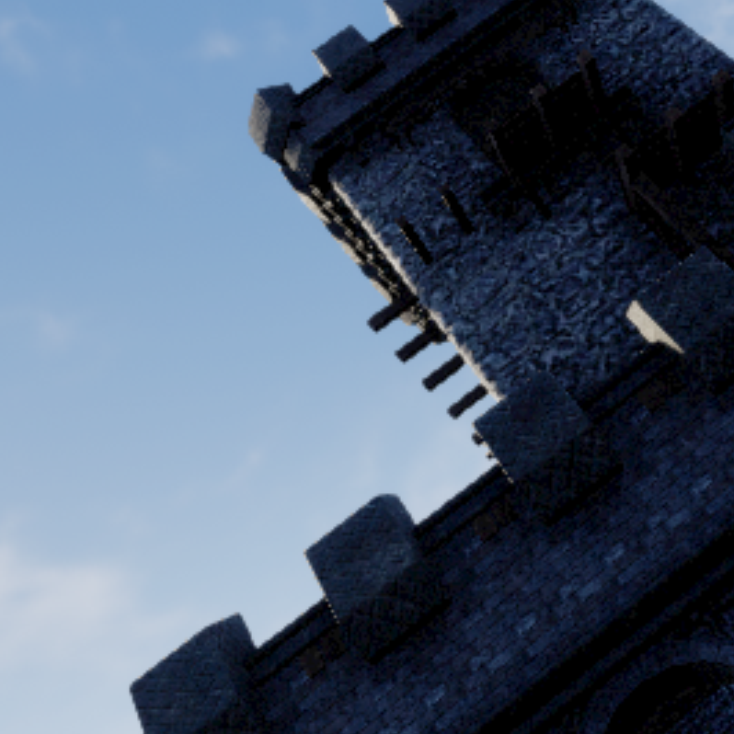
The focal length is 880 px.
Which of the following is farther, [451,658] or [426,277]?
[426,277]

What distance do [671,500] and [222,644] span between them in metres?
6.63

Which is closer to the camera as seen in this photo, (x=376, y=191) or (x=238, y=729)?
(x=238, y=729)

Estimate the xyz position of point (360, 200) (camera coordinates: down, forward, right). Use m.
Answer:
(-4.46, 23.41, 0.00)

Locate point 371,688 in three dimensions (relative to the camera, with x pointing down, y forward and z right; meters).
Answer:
(4.29, 12.35, 0.18)

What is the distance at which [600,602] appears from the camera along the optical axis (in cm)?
1144

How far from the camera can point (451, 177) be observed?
73.5 feet

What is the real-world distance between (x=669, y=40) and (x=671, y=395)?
43.6 ft

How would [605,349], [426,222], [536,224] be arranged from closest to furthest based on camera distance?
[605,349] < [536,224] < [426,222]

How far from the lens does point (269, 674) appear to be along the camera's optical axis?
13.0 meters

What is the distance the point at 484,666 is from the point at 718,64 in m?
16.0

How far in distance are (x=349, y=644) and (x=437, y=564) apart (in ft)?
5.31

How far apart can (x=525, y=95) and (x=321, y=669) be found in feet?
54.9

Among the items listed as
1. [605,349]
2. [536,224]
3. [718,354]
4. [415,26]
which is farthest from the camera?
[415,26]

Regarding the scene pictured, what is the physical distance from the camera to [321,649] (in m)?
12.9

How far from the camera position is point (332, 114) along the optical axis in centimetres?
2455

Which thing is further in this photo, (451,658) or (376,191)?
(376,191)

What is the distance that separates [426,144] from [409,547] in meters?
13.8

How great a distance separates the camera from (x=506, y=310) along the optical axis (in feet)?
65.6

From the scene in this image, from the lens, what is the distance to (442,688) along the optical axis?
1191cm

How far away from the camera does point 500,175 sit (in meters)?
21.1

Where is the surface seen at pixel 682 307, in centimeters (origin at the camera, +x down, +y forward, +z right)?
(-87, 1209, 459)

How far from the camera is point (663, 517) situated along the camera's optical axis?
11.5 metres
